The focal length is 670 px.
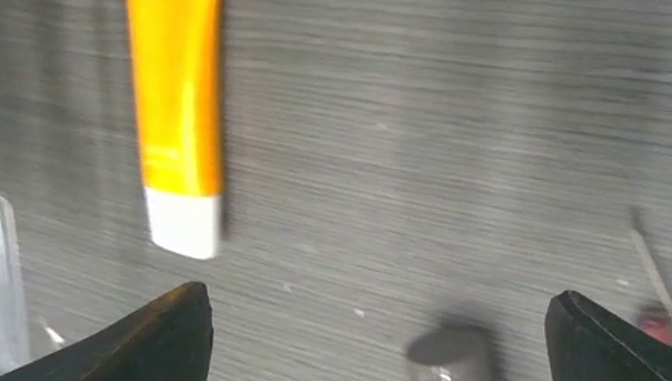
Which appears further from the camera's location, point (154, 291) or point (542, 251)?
point (154, 291)

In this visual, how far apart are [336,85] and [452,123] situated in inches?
1.83

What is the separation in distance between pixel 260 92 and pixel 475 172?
3.56 inches

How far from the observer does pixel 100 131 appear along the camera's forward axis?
0.312 metres

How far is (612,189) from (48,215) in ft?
0.897

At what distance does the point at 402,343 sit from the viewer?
0.263 m

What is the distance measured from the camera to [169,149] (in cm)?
26.9

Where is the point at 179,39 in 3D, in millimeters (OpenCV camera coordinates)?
(-58, -57, 258)

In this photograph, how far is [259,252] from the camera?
287mm

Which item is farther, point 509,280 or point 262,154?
point 262,154

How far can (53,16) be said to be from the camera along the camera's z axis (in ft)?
1.003

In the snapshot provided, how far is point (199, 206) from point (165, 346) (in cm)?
15.5

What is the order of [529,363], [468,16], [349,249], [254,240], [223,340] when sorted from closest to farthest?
[468,16] < [529,363] < [349,249] < [254,240] < [223,340]

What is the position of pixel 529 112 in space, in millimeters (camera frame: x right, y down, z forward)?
(63, -25, 214)

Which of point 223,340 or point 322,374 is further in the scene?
point 223,340

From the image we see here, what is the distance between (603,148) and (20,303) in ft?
1.055

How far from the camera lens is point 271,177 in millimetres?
272

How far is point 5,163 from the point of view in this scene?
1.155 ft

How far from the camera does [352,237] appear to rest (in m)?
0.261

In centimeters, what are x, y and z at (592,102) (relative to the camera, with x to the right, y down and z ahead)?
(8.0, -2.8, 20.3)

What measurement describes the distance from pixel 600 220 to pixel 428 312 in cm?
7.6

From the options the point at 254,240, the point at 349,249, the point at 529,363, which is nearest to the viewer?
the point at 529,363

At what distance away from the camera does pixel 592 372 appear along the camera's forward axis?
0.368ft
